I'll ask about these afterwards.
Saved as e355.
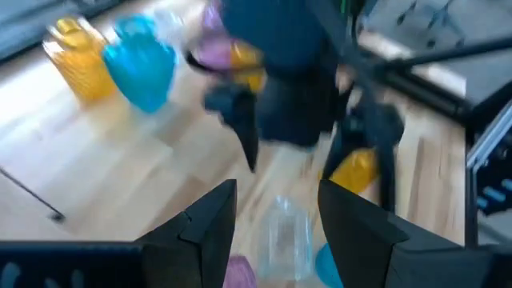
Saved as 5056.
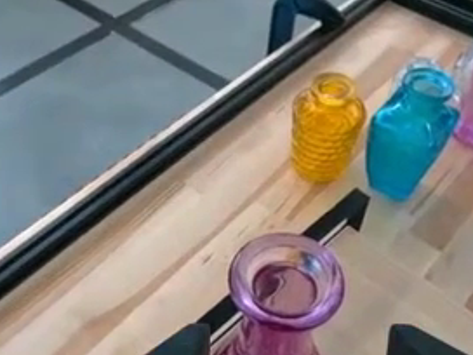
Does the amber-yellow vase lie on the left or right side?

Right

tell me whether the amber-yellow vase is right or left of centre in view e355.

Left

